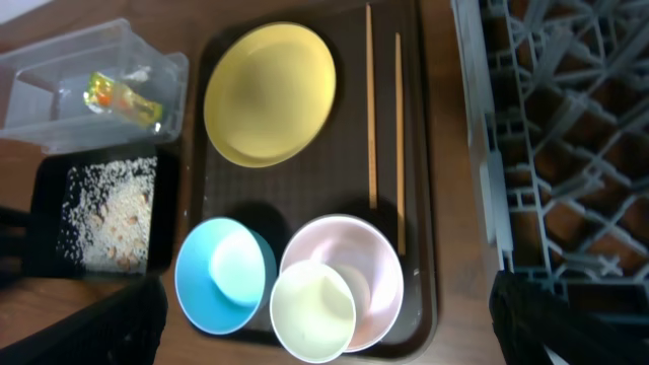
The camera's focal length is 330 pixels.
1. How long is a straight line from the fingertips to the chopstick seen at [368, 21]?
14.3 in
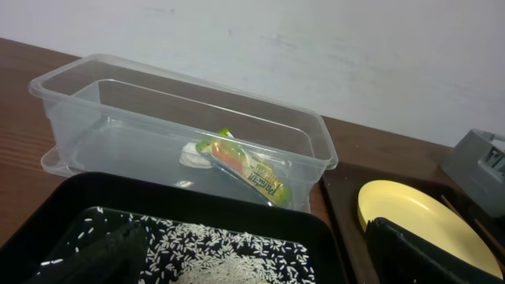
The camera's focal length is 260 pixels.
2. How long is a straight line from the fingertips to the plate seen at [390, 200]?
15.0 in
